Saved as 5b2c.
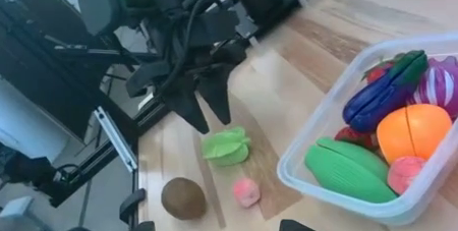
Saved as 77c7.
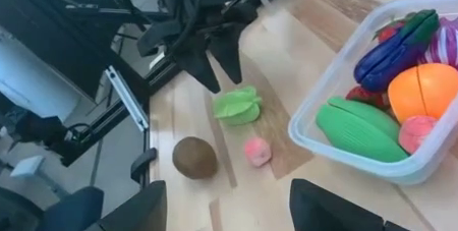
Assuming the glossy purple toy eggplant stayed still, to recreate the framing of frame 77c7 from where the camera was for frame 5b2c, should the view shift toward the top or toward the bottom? toward the bottom
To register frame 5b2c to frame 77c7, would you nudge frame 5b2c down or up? up
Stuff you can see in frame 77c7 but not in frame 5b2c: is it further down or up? down
